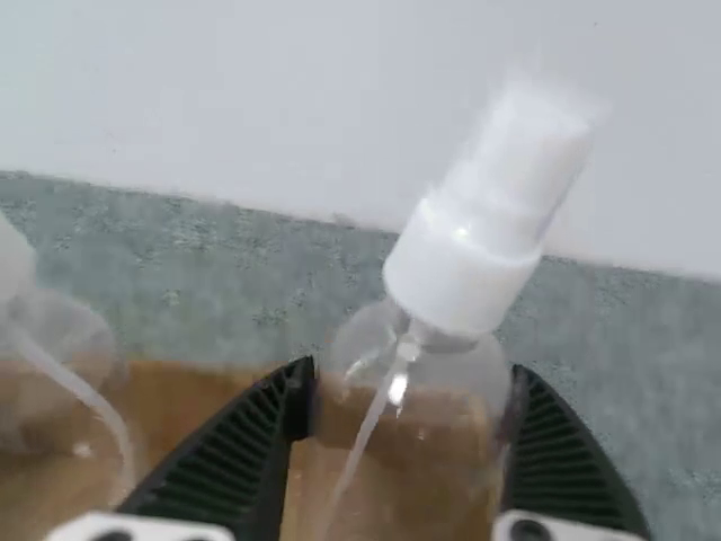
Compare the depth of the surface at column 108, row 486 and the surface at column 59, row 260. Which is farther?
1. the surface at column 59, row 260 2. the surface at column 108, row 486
1.
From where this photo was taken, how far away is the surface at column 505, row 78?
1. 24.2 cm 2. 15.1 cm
1.
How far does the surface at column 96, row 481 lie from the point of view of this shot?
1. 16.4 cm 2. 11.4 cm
1.
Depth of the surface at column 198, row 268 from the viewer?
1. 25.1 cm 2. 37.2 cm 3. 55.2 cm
1.
